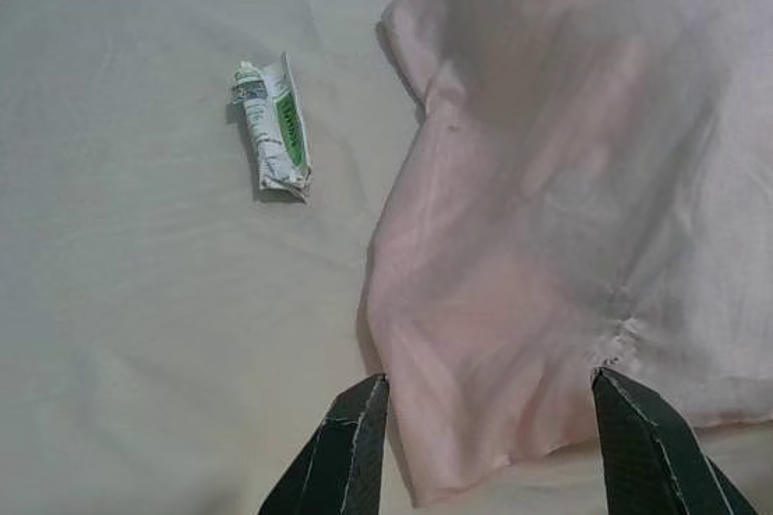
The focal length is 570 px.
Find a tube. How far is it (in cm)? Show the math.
Location: (276, 124)
Endpoints: (250, 137), (304, 123)
Size in pixels = √((304 - 250)² + (137 - 123)²) = 56 px
True size ≈ 3.8 cm
Depth = focal length × true size / size in pixels = 570 × 3.8 / 56 = 38.7 cm
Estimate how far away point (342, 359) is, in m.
0.304
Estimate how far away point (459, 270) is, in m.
0.297
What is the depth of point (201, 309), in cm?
31.7
